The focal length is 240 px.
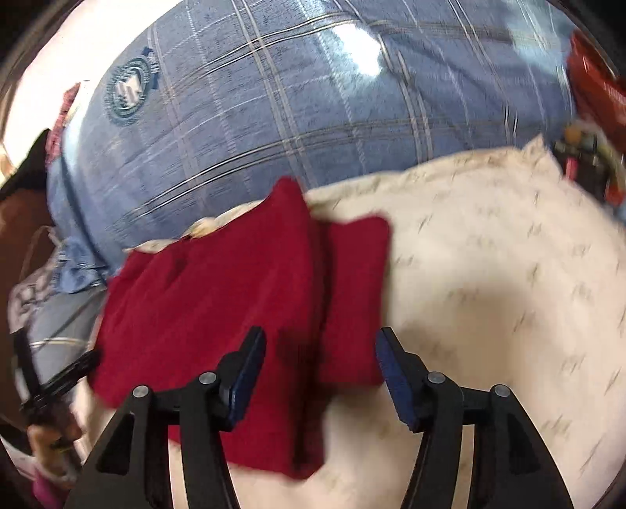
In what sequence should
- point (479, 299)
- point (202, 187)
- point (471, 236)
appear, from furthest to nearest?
point (202, 187)
point (471, 236)
point (479, 299)

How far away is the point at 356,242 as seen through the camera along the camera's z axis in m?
0.190

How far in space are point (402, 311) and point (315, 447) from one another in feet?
0.319

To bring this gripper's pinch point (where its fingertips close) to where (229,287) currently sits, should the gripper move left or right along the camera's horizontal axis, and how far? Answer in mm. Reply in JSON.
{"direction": "left", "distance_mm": 68}

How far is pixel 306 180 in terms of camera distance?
294mm

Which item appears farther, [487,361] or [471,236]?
[471,236]

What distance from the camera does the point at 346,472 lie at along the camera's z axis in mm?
92

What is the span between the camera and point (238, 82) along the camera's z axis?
8.91 inches

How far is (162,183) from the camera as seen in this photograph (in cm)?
31.3

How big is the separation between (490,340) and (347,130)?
0.819ft

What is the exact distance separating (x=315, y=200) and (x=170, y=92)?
0.283 metres

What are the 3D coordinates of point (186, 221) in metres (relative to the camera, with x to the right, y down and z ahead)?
(-0.214, -0.075, 0.352)

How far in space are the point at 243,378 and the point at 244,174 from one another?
0.922 ft

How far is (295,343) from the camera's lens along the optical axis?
0.436 feet

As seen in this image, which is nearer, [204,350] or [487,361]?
[487,361]

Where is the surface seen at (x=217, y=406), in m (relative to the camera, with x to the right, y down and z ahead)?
(-0.032, 0.045, 0.064)

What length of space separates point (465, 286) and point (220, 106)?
1.098ft

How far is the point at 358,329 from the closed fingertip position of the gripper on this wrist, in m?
0.027

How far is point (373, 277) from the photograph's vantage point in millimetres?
162

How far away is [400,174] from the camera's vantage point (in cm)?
24.1

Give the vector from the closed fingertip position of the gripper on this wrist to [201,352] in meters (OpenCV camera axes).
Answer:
(-0.080, 0.022, 0.015)

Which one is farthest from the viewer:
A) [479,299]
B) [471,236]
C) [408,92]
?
[408,92]

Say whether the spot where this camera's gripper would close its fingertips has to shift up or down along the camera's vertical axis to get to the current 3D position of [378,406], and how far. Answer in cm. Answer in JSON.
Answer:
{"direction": "down", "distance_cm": 3.9}

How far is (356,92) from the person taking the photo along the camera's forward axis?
212 millimetres

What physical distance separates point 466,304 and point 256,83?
0.315m

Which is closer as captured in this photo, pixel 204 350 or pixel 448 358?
pixel 448 358

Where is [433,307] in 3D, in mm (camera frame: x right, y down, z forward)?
(73, 25, 136)
